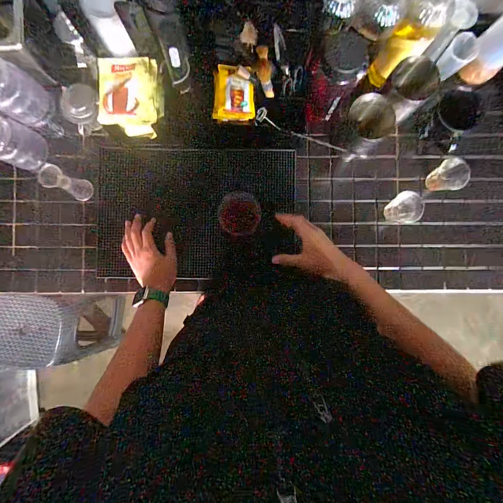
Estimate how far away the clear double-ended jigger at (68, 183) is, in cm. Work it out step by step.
Edge pixels: (37, 171), (93, 194)
Actual size ≈ 12.5 cm
Size in pixels = √((93 - 37)² + (194 - 171)²) = 61 px
Focal length ≈ 280 px
Depth = focal length × actual size / size in pixels = 280 × 12.5 / 61 = 57.4 cm
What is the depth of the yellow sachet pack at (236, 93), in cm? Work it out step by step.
Edge pixels: (233, 66), (233, 122)
Actual size ≈ 10.6 cm
Size in pixels = 122 - 66 = 56 px
Depth = focal length × actual size / size in pixels = 280 × 10.6 / 56 = 53.0 cm
